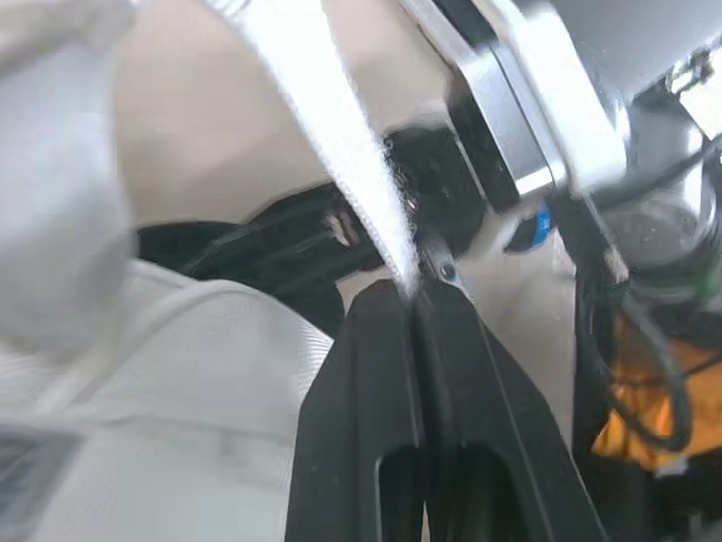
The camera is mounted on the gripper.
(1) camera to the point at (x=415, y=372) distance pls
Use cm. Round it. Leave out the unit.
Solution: 7
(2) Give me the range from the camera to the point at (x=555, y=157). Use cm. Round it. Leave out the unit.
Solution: 12
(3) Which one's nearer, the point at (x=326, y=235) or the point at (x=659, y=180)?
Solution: point at (x=326, y=235)
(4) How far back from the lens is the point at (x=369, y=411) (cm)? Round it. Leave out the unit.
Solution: 6
